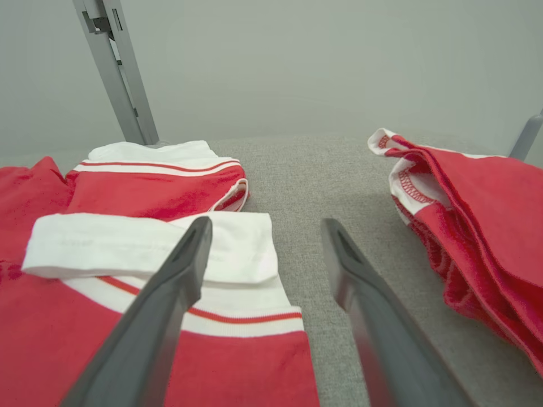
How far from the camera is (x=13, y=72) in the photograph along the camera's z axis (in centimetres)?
50.3

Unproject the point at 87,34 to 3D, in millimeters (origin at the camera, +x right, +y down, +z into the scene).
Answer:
(-342, -316, 485)

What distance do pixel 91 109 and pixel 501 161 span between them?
2.248ft

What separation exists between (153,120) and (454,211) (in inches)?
23.83

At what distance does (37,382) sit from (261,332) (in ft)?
0.349

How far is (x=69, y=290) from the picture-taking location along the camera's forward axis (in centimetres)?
14.4

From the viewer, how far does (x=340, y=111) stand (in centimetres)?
62.8

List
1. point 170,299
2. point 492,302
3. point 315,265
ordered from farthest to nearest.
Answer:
point 315,265, point 492,302, point 170,299

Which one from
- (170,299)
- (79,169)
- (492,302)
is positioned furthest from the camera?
(79,169)

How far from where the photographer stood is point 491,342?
14.7 cm

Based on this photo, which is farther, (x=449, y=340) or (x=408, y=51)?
(x=408, y=51)

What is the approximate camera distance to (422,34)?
0.548m

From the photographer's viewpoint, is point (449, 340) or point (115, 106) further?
point (115, 106)

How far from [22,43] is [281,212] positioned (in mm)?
622

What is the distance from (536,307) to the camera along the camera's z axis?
0.386ft

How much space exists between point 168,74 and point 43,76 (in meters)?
0.252

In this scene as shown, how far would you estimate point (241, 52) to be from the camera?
53.5 centimetres

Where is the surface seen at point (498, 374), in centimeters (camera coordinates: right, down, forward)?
(10.9, 8.3, 13.6)

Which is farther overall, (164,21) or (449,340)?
(164,21)

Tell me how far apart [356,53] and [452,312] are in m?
0.540

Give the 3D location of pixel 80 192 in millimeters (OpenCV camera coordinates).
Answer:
(-155, -9, 215)

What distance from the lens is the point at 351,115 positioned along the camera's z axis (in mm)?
635

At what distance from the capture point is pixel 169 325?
0.068 m
